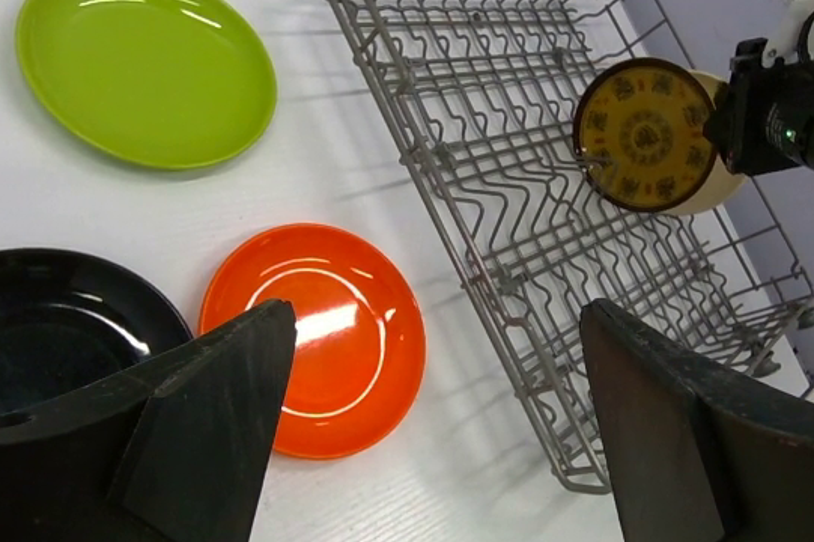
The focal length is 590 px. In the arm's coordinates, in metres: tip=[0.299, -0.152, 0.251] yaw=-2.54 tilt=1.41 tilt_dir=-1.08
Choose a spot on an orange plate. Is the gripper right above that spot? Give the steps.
Orange plate: pixel (360, 345)
Going straight down, the gripper lands at: (209, 439)
Gap right in the picture ≈ 0.085 m
Gap up in the picture ≈ 0.069 m
Picture right, in the arm's axes = (cos(yaw), sin(yaw)) = (cos(-2.54), sin(-2.54)) = (-0.824, -0.566)
Picture up, in the arm's axes = (-sin(yaw), cos(yaw)) = (0.566, -0.824)
Move = gap right * picture right + gap up * picture up = 0.085 * (-0.824, -0.566) + 0.069 * (0.566, -0.824) = (-0.031, -0.105) m
Target = tip + move = (0.299, -0.152) + (-0.031, -0.105) = (0.268, -0.257) m
Distance to move = sqrt((-0.031)^2 + (-0.105)^2) = 0.109 m
Lined up (within 0.02 m)? 0.109 >= 0.02, so no
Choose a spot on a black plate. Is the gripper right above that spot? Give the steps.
Black plate: pixel (62, 318)
Going straight down, the gripper lands at: (209, 439)
Gap right in the picture ≈ -0.086 m
Gap up in the picture ≈ 0.052 m
Picture right, in the arm's axes = (cos(yaw), sin(yaw)) = (cos(-2.54), sin(-2.54)) = (-0.824, -0.566)
Picture up, in the arm's axes = (-sin(yaw), cos(yaw)) = (0.566, -0.824)
Move = gap right * picture right + gap up * picture up = -0.086 * (-0.824, -0.566) + 0.052 * (0.566, -0.824) = (0.100, 0.006) m
Target = tip + move = (0.299, -0.152) + (0.100, 0.006) = (0.399, -0.146) m
Distance to move = sqrt(0.100^2 + 0.006^2) = 0.100 m
Lined up (within 0.02 m)? 0.100 >= 0.02, so no
